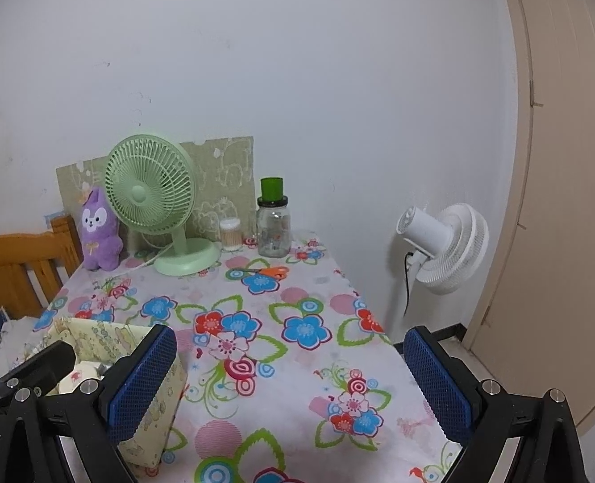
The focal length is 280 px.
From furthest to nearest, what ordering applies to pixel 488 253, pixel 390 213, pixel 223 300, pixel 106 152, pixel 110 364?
pixel 488 253 > pixel 390 213 > pixel 106 152 > pixel 223 300 > pixel 110 364

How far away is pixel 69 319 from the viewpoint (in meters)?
0.283

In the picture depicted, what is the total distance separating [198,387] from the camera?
32.0 cm

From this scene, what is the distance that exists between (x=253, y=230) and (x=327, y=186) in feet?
0.808

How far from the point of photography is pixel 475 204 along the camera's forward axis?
0.925 m

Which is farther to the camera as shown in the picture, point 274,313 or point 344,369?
point 274,313

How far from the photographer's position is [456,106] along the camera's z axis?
0.743 meters

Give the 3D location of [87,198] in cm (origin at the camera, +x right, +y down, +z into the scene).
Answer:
(-56.6, -12.3, 57.8)

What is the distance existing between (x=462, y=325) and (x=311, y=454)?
4.448 feet

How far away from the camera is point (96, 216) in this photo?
1.865 feet

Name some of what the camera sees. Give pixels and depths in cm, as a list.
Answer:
- box (158,417): 22.9 cm

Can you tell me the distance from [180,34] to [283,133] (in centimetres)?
39.8

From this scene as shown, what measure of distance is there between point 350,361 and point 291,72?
66.9 centimetres

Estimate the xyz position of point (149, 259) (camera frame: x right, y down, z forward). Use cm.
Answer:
(-39.2, 4.6, 65.1)

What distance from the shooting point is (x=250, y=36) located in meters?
0.551

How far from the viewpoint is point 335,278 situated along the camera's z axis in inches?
22.69

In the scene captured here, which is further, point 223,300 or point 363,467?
point 223,300

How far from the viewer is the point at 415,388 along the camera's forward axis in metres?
0.313
